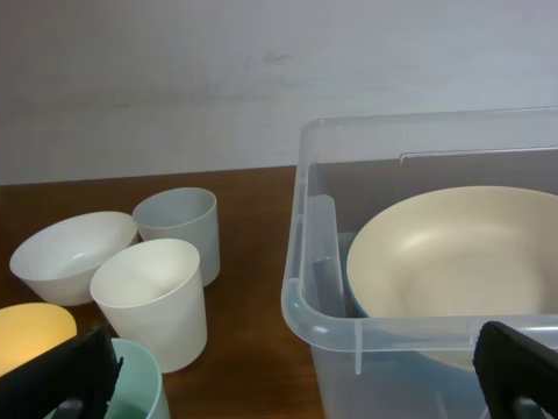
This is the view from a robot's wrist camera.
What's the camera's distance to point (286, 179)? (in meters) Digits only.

0.592

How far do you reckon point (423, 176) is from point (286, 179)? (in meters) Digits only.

0.259

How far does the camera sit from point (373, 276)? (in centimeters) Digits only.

29.7

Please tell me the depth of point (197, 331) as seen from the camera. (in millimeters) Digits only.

301

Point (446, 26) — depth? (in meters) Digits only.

0.517

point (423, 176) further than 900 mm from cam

No

